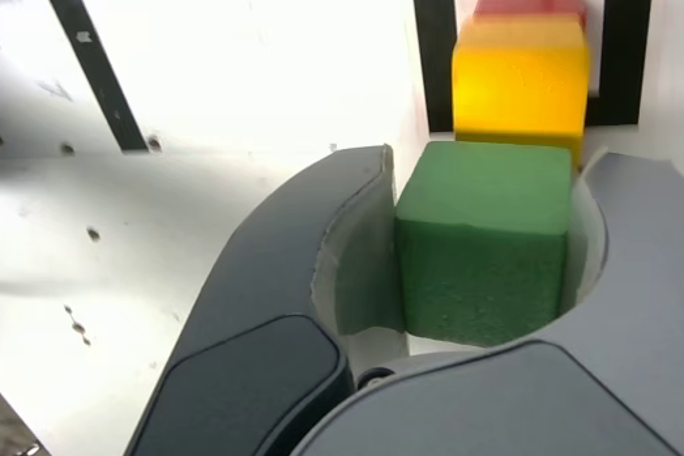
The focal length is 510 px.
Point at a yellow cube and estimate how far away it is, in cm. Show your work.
Position in the image: (520, 67)
Edges: (453, 89), (586, 89)
Span in pixels = 586 − 453 = 133 px
Physical span ≈ 3.9 cm
Depth = focal length × physical span ÷ span in pixels = 510 × 3.9 ÷ 133 = 15.0 cm
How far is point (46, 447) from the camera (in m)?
0.56
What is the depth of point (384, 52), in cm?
24.0
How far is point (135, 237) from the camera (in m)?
0.34
